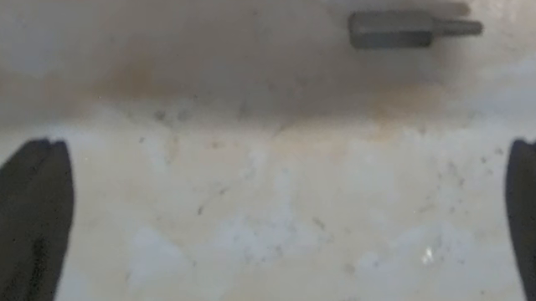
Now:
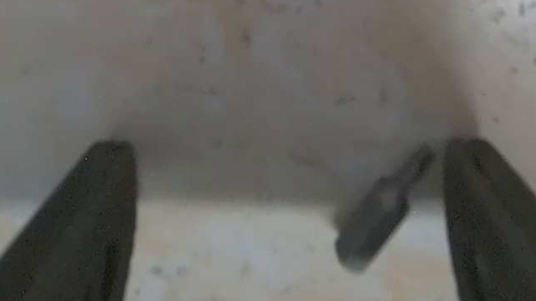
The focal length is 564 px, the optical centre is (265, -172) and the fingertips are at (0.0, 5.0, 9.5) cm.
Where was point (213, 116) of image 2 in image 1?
out of view
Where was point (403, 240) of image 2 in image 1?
[389, 69]
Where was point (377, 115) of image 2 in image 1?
out of view
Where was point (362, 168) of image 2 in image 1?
out of view
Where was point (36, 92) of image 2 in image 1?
out of view
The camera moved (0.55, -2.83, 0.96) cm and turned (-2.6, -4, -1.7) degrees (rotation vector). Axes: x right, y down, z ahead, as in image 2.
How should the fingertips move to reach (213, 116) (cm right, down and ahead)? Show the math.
Same point in image 1: out of view, so can't triangulate
Depth ~ 9.1 cm
Right of the camera ~ -0.9 cm
Down from the camera ~ 4.3 cm
Offset = (right, down, depth) - fingertips = (-0.9, 4.3, 9.1) - (0.0, 5.0, 9.5) = (-0.9, -0.7, -0.4) cm
Between the fingers? yes
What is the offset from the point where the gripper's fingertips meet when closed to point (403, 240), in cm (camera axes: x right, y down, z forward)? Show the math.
Same point in image 1: (389, 69)
Lens distortion: small
Corrected for the turn = (389, 69) rotated by (2.6, 4, 1.7) degrees = (421, 47)
Shift in y = 47 - 240 = -193 px
Pixels from centre = 47 - (-172) = 219 px
Depth = (focal length * move down - pixels from centre * move ahead) / shift = (564 * (-2.83) - 219 * 0.96) / (-193) = (-1596.12 - 210.24) / (-193) = -1806.36 / (-193) = 9.4 cm
Right of the camera ~ 2.3 cm
Down from the camera ~ 6.4 cm
Offset = (right, down, depth) - fingertips = (2.3, 6.4, 9.4) - (0.0, 5.0, 9.5) = (2.3, 1.4, -0.1) cm
Between the fingers? maybe
